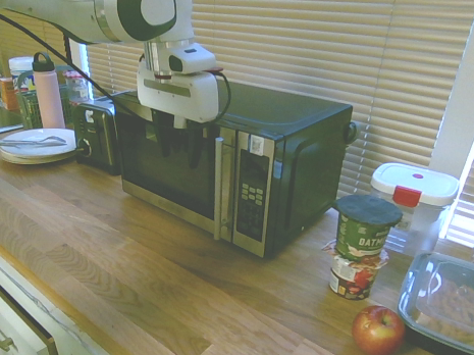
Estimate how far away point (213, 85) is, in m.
0.646
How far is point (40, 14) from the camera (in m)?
0.568
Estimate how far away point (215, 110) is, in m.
0.661
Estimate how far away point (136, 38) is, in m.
0.574
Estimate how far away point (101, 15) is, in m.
0.562
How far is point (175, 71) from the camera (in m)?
0.641
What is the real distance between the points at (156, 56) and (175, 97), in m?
0.073
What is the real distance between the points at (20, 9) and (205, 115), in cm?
29.4
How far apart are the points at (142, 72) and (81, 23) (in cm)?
16.5
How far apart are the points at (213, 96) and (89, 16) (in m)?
0.214
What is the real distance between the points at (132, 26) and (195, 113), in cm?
16.7
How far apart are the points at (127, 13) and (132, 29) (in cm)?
2.0
